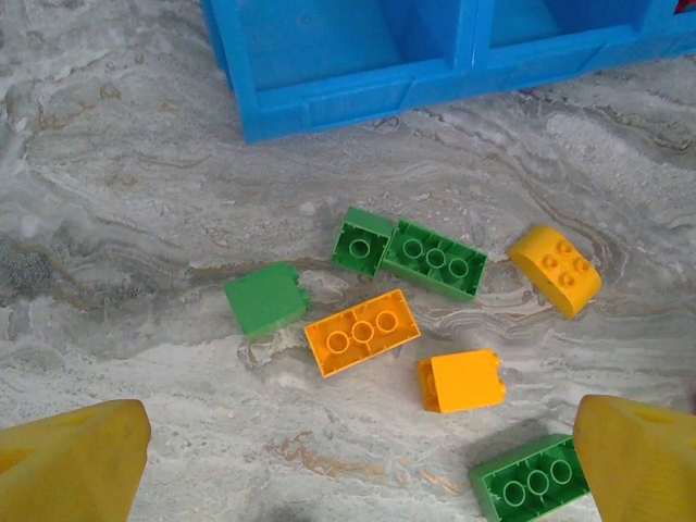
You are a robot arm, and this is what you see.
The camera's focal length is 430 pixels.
Operator: From the camera's view, a person staring at the green cube @ (264,299) hears 'look at the square orange brick @ (462,382)'. Which way do they turn, right or left?
Robot: right
Operator: Going straight to the green cube @ (264,299) from the square orange brick @ (462,382), does the wrist move toward the image's left or right side?
Robot: left
